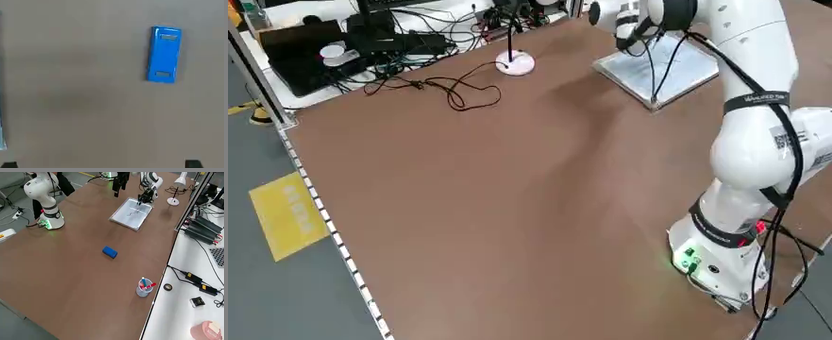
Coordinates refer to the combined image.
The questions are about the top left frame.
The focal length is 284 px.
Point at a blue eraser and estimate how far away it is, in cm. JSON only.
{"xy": [164, 55], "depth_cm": 54.6}
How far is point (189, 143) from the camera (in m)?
0.612
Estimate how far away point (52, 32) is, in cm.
57.4
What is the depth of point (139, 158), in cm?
61.8
